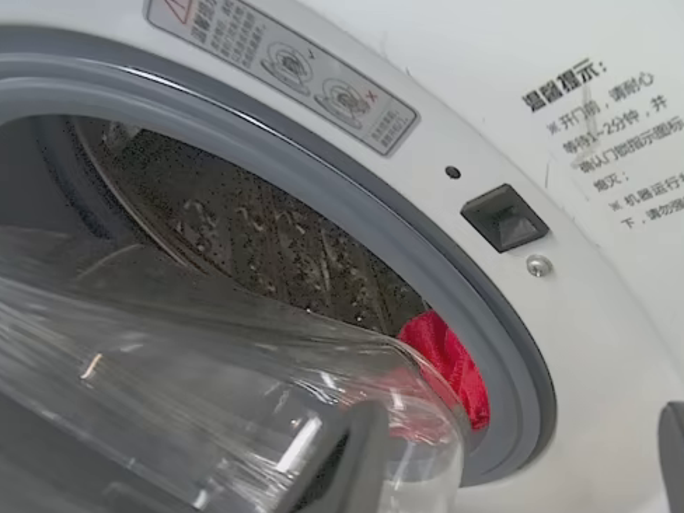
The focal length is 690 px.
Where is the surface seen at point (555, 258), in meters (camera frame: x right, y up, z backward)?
(0.070, 0.000, -0.219)

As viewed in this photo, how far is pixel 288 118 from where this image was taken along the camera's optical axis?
23.6 cm

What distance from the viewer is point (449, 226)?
0.23 metres

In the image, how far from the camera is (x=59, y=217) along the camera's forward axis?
0.45 metres

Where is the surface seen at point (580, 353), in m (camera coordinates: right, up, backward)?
(0.093, -0.038, -0.254)

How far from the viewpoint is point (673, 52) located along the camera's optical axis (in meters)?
0.13

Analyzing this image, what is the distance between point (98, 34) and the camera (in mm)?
242

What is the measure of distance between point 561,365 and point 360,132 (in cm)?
12.7

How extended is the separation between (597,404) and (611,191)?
0.477ft

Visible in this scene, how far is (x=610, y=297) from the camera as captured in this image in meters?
0.22

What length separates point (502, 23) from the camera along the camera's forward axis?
14.5cm

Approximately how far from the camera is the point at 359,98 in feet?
0.69

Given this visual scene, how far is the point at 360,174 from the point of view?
0.24m

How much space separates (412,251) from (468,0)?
4.55 inches

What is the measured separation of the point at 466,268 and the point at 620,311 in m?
0.06

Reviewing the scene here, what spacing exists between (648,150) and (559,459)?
0.23 m

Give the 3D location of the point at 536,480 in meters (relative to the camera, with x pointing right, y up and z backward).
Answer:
(0.108, -0.127, -0.367)
